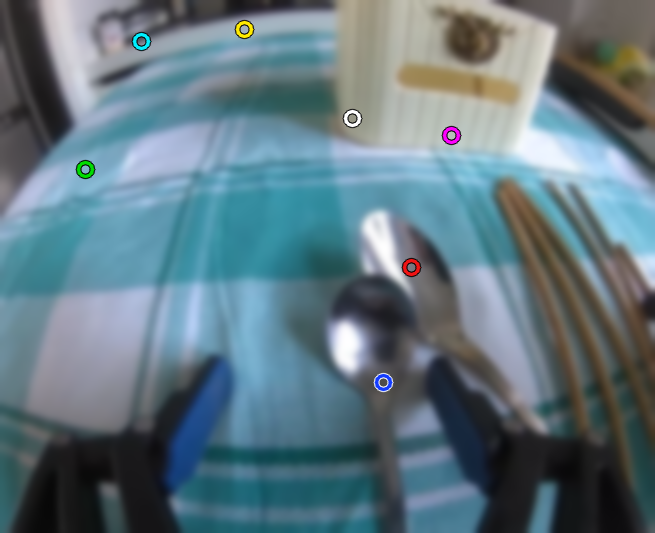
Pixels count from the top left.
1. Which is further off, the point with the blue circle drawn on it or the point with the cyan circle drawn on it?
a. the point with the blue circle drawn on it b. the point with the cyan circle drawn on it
b. the point with the cyan circle drawn on it
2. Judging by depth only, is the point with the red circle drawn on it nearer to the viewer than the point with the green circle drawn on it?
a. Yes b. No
a. Yes
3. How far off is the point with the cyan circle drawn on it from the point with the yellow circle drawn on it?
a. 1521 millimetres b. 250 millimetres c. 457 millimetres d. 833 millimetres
b. 250 millimetres
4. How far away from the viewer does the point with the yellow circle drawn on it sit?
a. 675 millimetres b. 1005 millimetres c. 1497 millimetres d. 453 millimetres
d. 453 millimetres
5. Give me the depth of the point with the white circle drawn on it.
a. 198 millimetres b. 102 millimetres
a. 198 millimetres
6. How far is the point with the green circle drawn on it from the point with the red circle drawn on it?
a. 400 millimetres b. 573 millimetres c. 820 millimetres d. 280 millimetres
d. 280 millimetres
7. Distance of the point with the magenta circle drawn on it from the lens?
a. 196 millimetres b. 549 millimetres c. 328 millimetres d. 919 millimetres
a. 196 millimetres
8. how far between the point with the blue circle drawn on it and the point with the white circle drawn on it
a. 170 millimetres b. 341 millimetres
a. 170 millimetres
